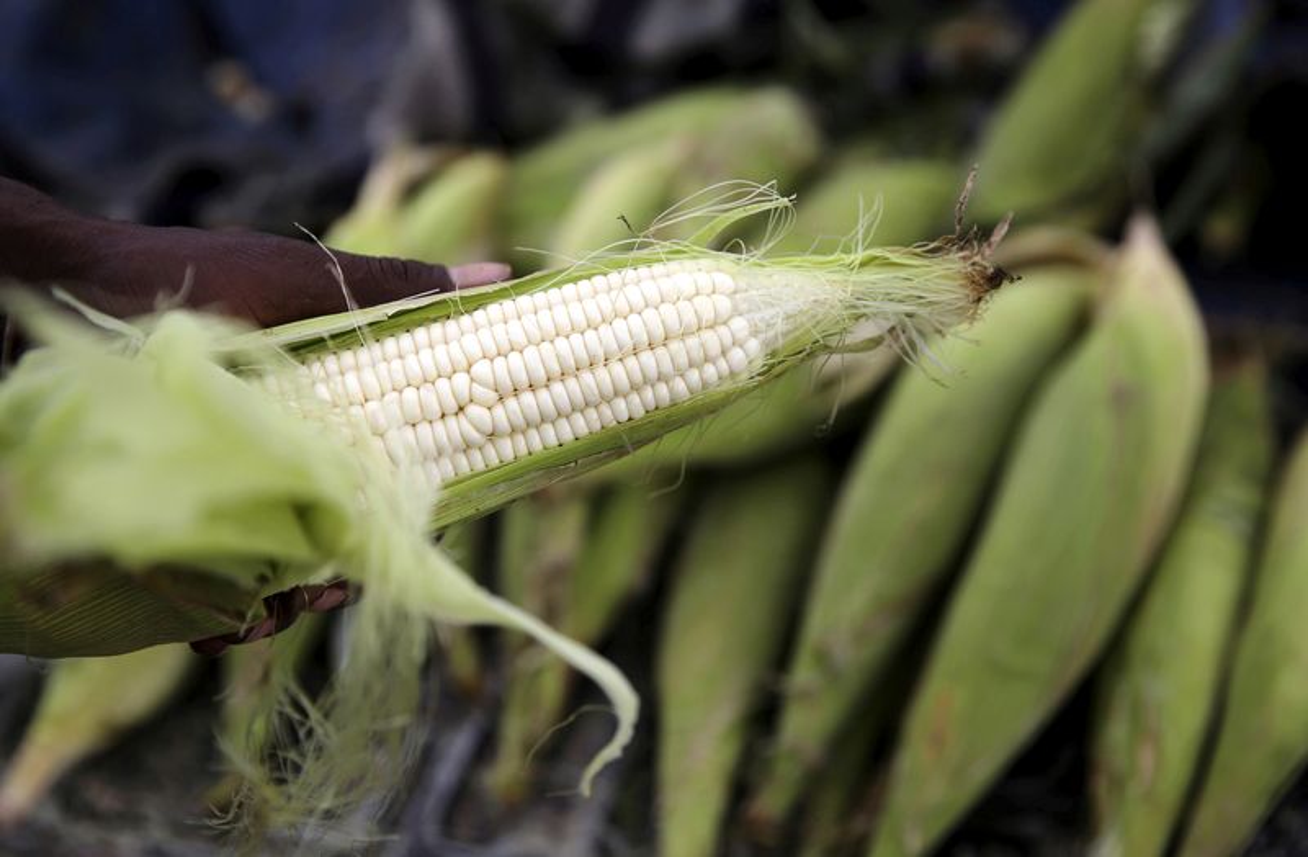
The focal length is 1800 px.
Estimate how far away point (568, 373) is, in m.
0.465
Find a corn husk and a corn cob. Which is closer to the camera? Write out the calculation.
Corn husk: pixel (913, 515), depth ~ 66.0 cm
Corn cob: pixel (597, 355), depth ~ 46.3 cm
Depths: 46.3 < 66.0
Closer to the camera: corn cob
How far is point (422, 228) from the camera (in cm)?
81.6
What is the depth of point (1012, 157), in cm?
80.3
